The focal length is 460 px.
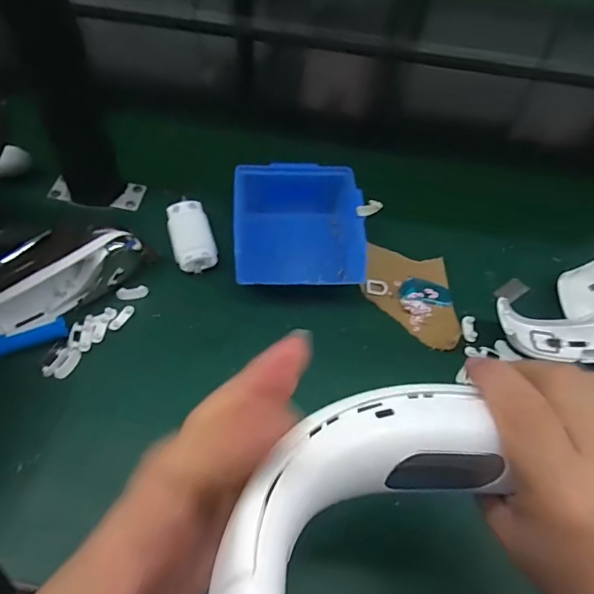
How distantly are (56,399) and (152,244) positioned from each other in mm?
167

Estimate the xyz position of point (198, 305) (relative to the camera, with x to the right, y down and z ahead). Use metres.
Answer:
(-0.095, 0.008, 0.448)

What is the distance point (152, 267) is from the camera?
1.493ft

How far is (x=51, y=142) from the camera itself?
1.529 feet

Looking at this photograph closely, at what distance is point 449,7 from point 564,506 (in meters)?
1.666

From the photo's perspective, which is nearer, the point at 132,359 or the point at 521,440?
the point at 521,440

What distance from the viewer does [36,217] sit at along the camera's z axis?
1.790 ft

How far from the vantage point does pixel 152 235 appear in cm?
47.4

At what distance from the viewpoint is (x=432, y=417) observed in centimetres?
20.7

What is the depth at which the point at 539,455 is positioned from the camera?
0.196 metres

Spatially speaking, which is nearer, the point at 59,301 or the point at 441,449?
the point at 441,449

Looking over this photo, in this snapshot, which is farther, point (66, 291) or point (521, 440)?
point (66, 291)

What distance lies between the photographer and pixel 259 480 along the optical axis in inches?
6.14

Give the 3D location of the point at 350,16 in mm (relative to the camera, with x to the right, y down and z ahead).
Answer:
(148, -777, 1287)

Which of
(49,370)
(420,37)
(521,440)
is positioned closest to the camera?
(521,440)

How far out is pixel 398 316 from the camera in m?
0.455

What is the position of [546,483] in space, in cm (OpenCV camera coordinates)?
(10.5, 7.9, 19.5)

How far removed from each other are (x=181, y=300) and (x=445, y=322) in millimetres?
258

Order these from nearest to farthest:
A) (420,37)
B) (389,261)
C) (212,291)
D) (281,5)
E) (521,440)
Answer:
(521,440) → (212,291) → (389,261) → (281,5) → (420,37)

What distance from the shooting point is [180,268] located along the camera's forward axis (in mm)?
456

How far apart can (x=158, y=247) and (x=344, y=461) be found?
1.126 ft

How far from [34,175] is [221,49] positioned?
1.334 m

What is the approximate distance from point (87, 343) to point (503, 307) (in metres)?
0.378
